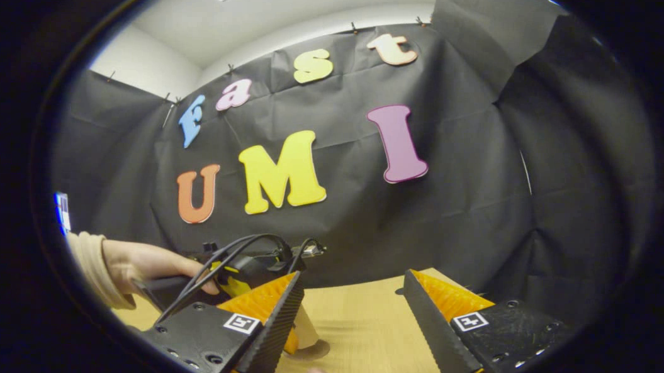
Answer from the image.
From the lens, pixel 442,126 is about 57 cm away.
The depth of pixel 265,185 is 76 cm.
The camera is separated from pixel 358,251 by 63 cm.
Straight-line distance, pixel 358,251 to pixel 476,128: 63 cm.
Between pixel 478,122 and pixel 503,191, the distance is 28 cm.
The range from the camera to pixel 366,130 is 68 cm.
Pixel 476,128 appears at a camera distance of 52 cm.
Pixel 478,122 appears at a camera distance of 52 cm.
